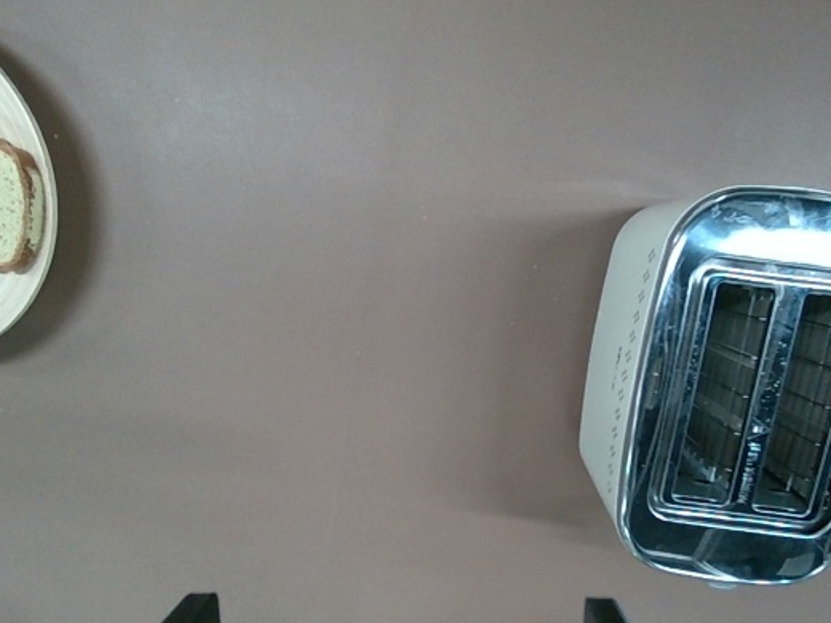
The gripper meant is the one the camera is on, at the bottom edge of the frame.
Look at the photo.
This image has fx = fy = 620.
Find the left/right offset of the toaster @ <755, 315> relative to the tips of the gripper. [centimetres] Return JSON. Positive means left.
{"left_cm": -20.1}
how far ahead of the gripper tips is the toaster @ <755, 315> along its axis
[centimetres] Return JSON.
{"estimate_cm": 22.2}
